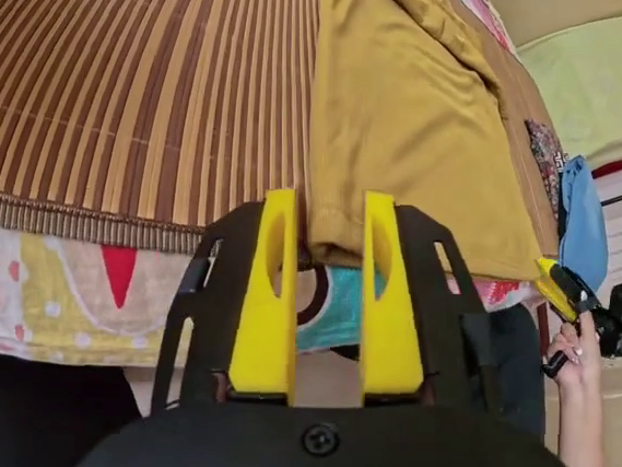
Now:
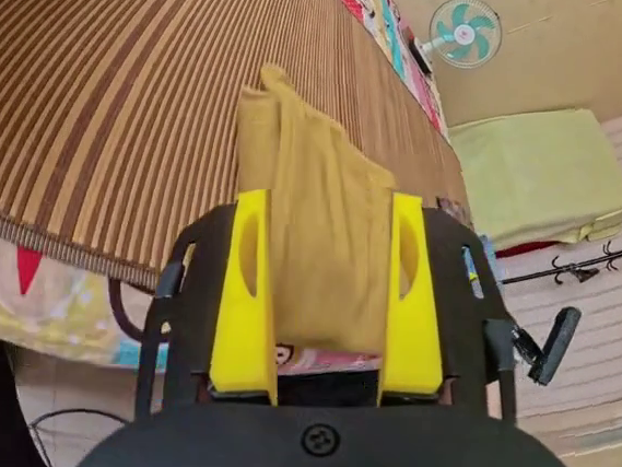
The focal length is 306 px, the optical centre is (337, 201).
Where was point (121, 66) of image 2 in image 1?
[187, 8]
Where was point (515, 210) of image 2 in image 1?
[596, 128]
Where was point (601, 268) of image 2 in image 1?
out of view
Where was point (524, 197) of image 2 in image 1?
[603, 113]
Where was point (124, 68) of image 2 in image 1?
[190, 9]
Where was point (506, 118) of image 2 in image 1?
[571, 31]
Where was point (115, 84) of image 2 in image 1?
[185, 25]
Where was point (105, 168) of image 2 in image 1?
[195, 107]
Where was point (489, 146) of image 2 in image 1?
[559, 62]
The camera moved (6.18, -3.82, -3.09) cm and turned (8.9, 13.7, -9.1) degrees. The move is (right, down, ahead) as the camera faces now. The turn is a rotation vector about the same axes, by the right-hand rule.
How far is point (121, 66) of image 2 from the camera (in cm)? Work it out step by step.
In image 1: (187, 8)
Lens distortion: too large to triangulate
Estimated depth ≈ 29.9 cm
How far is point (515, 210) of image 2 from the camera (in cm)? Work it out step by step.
In image 1: (596, 128)
Lens distortion: too large to triangulate
Estimated depth ≈ 267.8 cm
